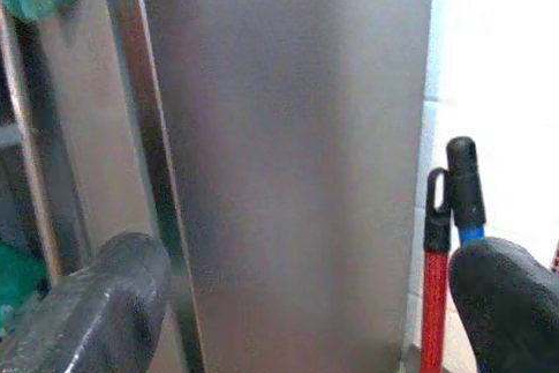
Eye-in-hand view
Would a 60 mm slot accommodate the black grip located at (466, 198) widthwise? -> Yes.
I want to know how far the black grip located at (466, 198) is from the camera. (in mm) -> 378 mm.
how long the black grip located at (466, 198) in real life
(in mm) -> 73 mm.
